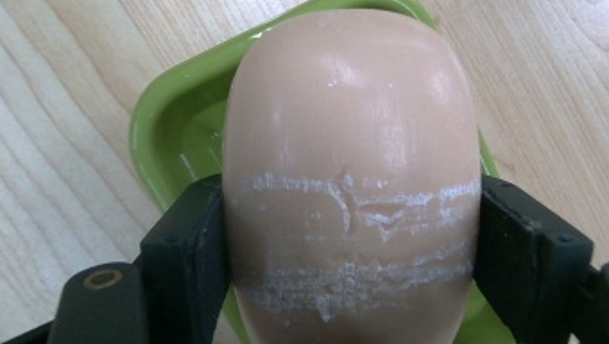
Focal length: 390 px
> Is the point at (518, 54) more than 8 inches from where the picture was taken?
No.
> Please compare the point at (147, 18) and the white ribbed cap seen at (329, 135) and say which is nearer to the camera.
Not in frame.
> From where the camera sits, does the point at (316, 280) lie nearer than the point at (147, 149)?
Yes.
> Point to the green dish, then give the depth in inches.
(163, 126), 4 inches
